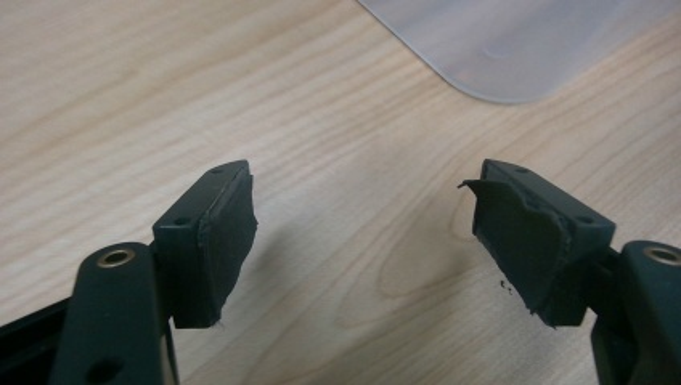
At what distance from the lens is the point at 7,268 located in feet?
0.376

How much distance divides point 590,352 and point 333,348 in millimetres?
74

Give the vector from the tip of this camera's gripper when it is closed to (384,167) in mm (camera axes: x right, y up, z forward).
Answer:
(6, 11, 15)

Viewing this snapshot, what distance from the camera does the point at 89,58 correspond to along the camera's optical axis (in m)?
0.152

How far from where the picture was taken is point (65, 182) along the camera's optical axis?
12.7 cm

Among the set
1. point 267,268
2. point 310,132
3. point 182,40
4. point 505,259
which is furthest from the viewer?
point 182,40

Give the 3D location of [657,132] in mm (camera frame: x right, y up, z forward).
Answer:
(120, 23, 131)

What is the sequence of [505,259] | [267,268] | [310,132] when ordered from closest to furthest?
[505,259] < [267,268] < [310,132]

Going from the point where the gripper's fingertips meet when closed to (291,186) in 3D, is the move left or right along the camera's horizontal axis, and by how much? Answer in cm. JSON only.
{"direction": "left", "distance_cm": 2.7}

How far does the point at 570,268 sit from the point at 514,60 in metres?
0.107

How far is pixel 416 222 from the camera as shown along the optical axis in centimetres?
11.7

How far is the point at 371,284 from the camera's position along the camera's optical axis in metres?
0.109

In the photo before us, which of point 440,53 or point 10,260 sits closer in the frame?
point 10,260

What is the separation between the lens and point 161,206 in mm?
122

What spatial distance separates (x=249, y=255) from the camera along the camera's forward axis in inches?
4.50

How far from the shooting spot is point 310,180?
12.5 cm

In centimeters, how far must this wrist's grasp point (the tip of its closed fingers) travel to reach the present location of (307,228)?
2.4

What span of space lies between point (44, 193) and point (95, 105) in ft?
0.131

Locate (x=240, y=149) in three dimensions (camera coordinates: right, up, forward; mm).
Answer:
(-38, 16, 131)

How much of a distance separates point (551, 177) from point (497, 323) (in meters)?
0.057

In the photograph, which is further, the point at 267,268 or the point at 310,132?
the point at 310,132

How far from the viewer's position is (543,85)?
140mm

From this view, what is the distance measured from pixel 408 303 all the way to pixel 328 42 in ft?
0.370

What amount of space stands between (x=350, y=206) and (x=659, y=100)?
0.130 m

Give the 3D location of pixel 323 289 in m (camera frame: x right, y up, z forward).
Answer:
(-0.005, -0.030, 0.109)

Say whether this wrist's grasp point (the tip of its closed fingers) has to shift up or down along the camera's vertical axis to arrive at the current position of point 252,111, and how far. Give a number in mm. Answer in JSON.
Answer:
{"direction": "up", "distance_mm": 34}

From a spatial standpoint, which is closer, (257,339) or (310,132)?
(257,339)
